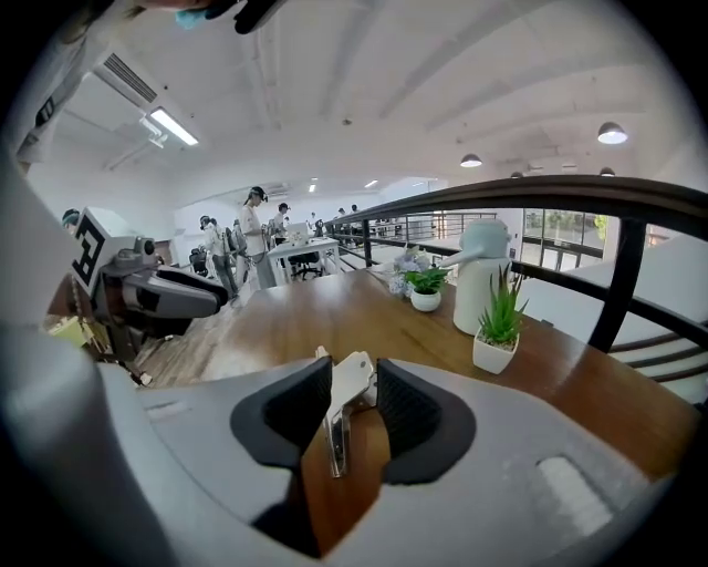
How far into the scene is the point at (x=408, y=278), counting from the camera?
32 cm

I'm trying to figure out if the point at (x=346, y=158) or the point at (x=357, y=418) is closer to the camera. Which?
The point at (x=357, y=418)

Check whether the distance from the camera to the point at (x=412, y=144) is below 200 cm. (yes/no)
No

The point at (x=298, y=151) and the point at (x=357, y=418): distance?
428 cm

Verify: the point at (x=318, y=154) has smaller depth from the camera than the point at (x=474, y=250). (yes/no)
No

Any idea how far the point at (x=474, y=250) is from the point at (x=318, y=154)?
413 cm

